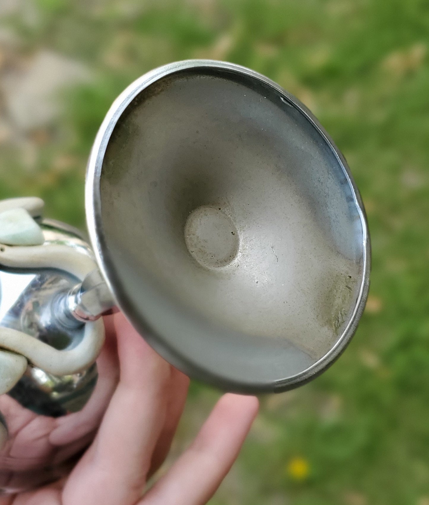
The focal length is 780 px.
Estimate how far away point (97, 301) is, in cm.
17.8
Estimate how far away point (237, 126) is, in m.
0.185
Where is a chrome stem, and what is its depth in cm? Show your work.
Location: (85, 302)
Endpoints: (56, 318), (108, 288)
Size in the image = √((108 − 56)² + (318 − 288)²) = 60 px
True size ≈ 1.4 cm
Depth = focal length × true size / size in the image = 780 × 1.4 / 60 = 18.2 cm
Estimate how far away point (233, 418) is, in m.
0.222
